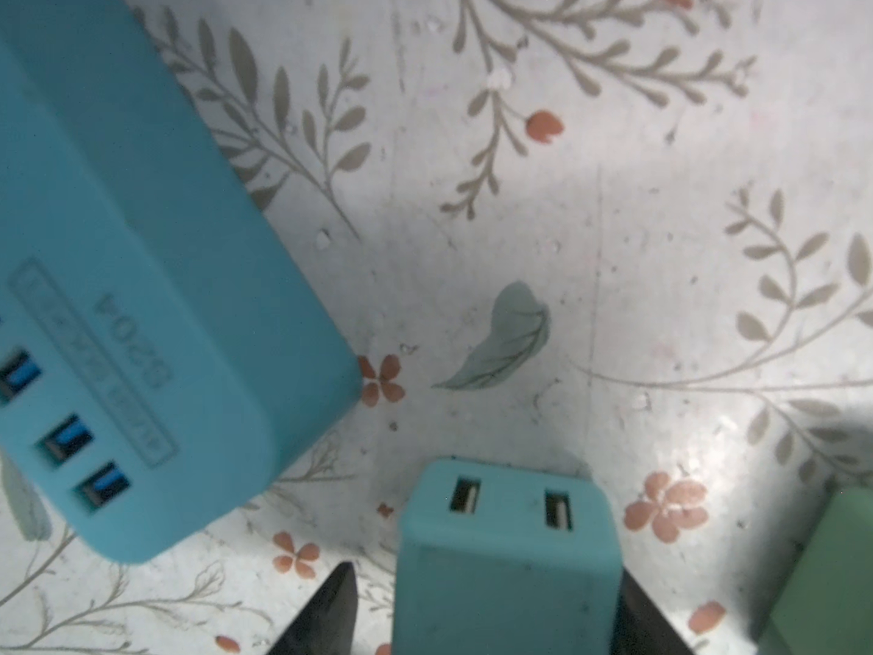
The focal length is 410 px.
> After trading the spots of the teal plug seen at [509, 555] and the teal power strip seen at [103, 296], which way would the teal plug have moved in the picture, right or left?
left
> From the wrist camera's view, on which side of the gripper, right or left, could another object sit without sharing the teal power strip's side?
right
